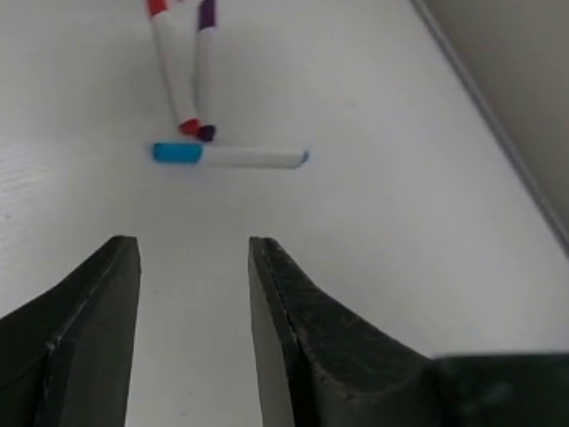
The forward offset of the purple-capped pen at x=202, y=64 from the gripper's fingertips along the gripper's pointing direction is 26.7 cm.
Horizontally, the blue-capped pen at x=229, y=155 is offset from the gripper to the right.
